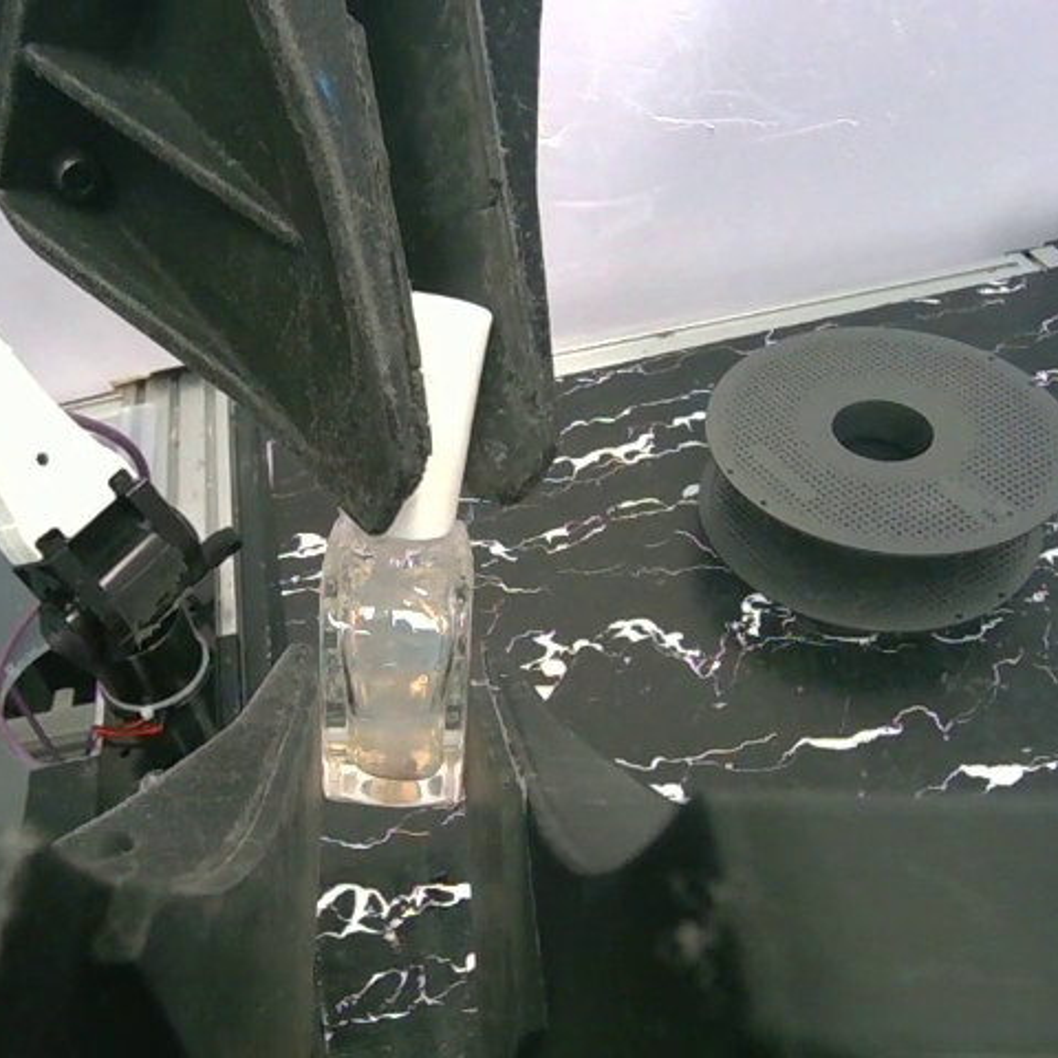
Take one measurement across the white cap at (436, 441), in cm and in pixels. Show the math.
Real size: about 3.1 cm
Edge pixels: (426, 539), (453, 298)
Size in pixels = sqrt((453 - 426)^2 + (539 - 298)^2) = 243 px
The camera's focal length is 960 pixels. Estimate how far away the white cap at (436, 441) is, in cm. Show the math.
Distance from the camera = focal length * real size / size in pixels = 960 * 3.1 / 243 = 12.2 cm
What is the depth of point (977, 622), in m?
0.53
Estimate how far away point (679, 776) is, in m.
0.49
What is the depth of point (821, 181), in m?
0.77
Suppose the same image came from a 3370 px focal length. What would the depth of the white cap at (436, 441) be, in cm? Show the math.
Distance from the camera = focal length * real size / size in pixels = 3370 * 3.1 / 243 = 43.0 cm
